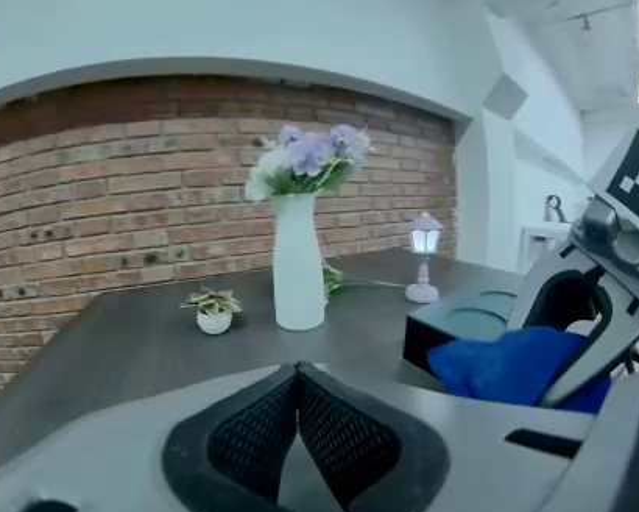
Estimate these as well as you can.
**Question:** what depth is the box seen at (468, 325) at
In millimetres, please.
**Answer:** 269 mm.

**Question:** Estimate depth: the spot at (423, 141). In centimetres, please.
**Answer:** The camera is 109.3 cm from the spot at (423, 141).

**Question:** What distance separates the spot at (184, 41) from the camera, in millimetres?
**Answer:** It's about 449 mm away.

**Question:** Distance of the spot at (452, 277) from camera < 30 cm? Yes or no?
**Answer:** no

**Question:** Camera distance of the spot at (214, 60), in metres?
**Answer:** Roughly 0.518 m.

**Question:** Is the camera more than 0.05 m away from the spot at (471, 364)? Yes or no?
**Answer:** yes

